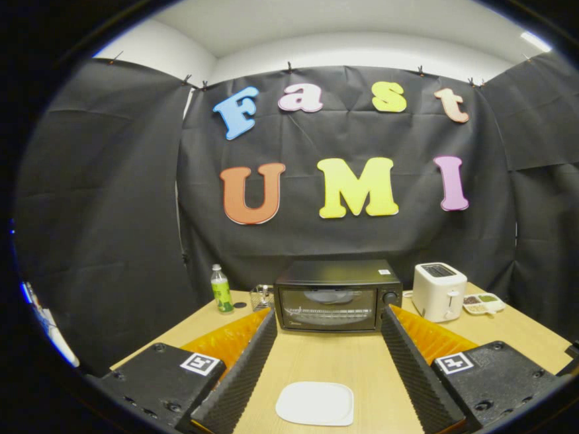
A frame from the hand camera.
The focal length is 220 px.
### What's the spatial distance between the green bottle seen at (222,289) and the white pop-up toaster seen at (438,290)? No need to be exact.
About 68 centimeters.

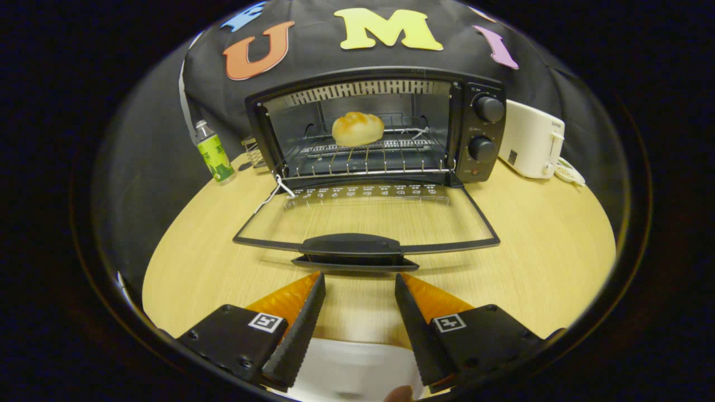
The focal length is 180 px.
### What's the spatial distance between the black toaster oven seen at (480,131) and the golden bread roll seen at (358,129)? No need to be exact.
About 16 centimeters.

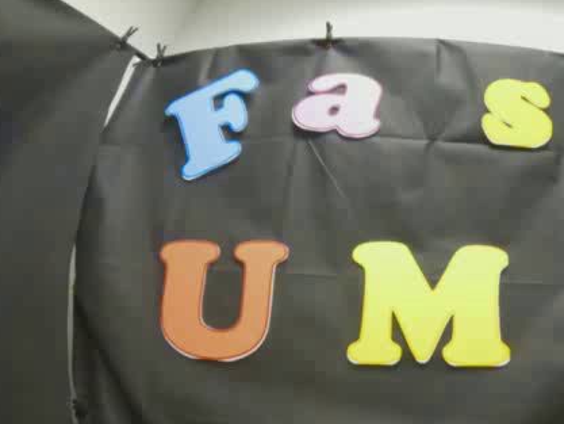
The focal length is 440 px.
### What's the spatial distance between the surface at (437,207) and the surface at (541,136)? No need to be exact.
About 37 centimeters.

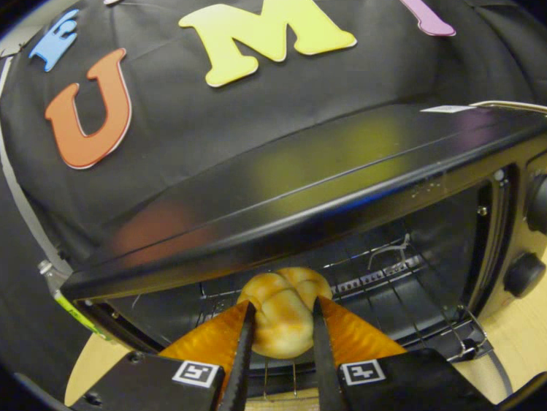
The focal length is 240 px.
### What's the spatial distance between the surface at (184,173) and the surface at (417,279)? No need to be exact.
About 44 centimeters.

